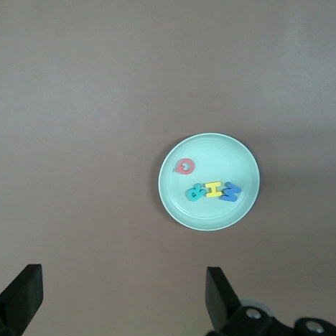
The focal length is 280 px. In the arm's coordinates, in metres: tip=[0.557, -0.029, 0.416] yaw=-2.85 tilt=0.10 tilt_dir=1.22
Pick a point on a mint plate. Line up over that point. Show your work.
Mint plate: pixel (208, 216)
Where the gripper would land: (148, 171)
Offset right in the image: about 0.124 m
Offset up in the image: about -0.097 m
Image right, in the arm's axes = (cos(yaw), sin(yaw)) = (cos(-2.85), sin(-2.85)) = (-0.958, -0.287)
Image up, in the arm's axes = (-sin(yaw), cos(yaw)) = (0.287, -0.958)
Move = offset right * image right + offset up * image up = 0.124 * (-0.958, -0.287) + (-0.097) * (0.287, -0.958) = (-0.147, 0.057) m
Target = tip + move = (0.557, -0.029) + (-0.147, 0.057) = (0.410, 0.028) m
Distance to move = sqrt((-0.147)^2 + 0.057^2) = 0.158 m
Lined up before the move (within 0.02 m)? 0.158 >= 0.02, so no
